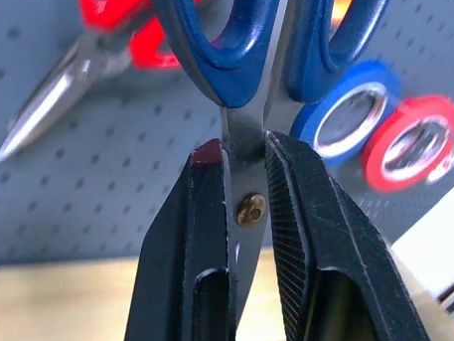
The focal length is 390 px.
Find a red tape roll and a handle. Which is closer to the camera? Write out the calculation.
Red tape roll: pixel (438, 108), depth ≈ 37.9 cm
Handle: pixel (224, 66), depth ≈ 8.0 cm
Comparison: 8.0 < 37.9
Closer to the camera: handle
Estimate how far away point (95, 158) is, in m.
0.271
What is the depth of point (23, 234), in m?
0.283
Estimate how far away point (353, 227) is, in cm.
6.8
